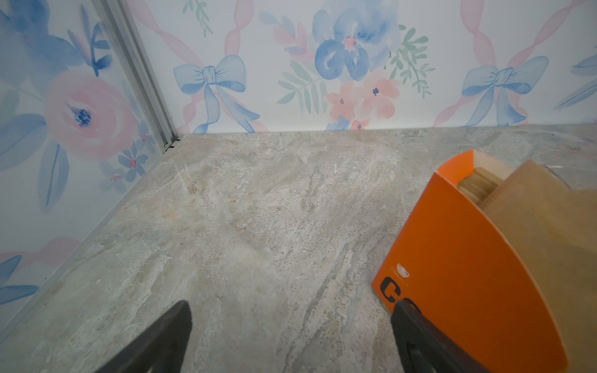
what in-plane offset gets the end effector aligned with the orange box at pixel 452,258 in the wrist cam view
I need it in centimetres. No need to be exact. Right by 9 cm, up by 1 cm.
